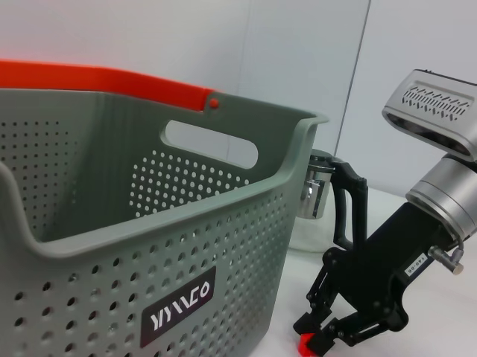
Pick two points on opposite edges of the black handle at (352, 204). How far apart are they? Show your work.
True size ≈ 4.0 cm
Edges: (335, 205), (367, 204)
Size in the image = √((367 - 335)² + (205 - 204)²) = 32 px
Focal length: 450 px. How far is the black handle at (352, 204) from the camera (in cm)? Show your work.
Distance from the camera = focal length · true size / size in the image = 450 · 4.0 / 32 = 56.2 cm
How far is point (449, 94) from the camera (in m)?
0.317
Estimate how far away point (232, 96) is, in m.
0.411
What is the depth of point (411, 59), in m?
0.868
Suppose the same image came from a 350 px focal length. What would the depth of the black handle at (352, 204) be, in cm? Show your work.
Distance from the camera = focal length · true size / size in the image = 350 · 4.0 / 32 = 43.8 cm
